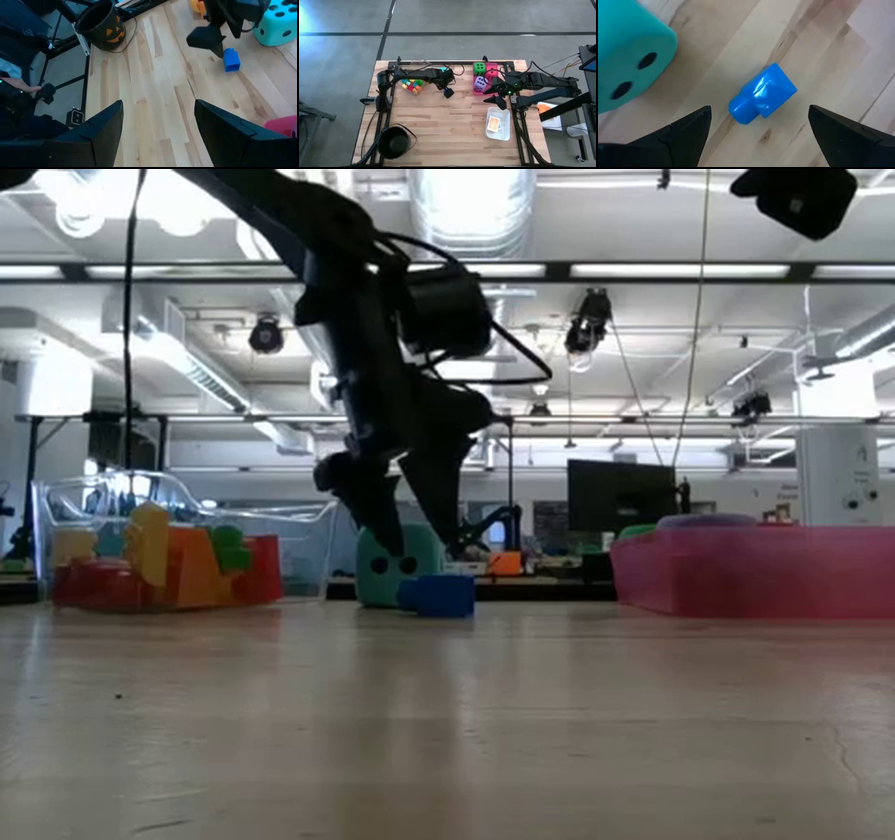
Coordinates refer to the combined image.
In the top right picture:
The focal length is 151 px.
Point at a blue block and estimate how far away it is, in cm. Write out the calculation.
Location: (763, 100)
Edge pixels: (734, 119), (786, 76)
Size in the image = √((786 − 734)² + (119 − 76)²) = 67 px
True size ≈ 5.9 cm
Distance from the camera = focal length × true size / size in the image = 151 × 5.9 / 67 = 13.3 cm
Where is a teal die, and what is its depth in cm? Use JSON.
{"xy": [626, 51], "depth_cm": 8.4}
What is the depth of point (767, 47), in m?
0.157
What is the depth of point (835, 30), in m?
0.164
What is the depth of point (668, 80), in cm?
14.7
